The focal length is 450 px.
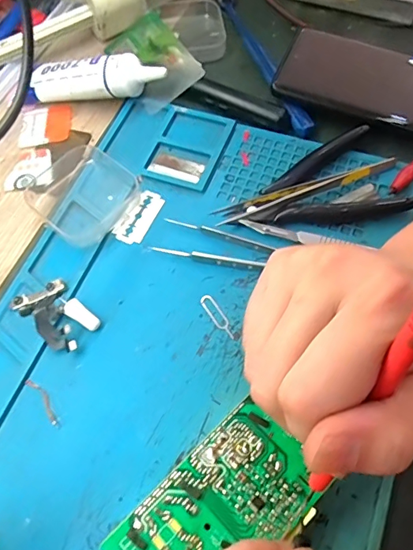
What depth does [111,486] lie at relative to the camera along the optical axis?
9.34 inches

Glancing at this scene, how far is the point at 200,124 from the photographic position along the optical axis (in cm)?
34.3

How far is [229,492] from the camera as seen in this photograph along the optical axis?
209 mm

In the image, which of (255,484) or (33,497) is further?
(33,497)

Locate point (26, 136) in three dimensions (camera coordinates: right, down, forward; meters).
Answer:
(-0.140, -0.107, 0.360)

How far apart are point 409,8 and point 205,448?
37.8 cm

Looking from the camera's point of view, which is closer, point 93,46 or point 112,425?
point 112,425

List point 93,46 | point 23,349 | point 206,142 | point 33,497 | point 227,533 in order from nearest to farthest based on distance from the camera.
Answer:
point 227,533 → point 33,497 → point 23,349 → point 206,142 → point 93,46

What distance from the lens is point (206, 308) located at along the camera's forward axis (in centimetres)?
27.8

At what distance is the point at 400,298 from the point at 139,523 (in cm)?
15.6

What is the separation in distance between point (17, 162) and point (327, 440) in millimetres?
310

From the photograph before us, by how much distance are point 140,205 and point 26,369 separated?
0.130 m

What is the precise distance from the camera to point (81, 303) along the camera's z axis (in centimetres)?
28.0

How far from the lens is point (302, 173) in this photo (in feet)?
1.034

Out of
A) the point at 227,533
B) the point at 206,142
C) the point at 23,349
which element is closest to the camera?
the point at 227,533

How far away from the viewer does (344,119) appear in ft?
1.085

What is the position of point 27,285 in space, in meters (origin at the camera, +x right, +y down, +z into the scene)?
(-0.113, 0.007, 0.290)

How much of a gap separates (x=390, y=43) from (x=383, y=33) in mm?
11

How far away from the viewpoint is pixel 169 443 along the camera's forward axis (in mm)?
244

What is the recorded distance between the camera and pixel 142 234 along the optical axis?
1.003ft

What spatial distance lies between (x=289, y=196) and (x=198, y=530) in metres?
0.203

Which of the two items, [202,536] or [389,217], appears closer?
[202,536]

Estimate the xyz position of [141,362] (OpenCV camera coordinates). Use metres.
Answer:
(-0.038, 0.052, 0.266)
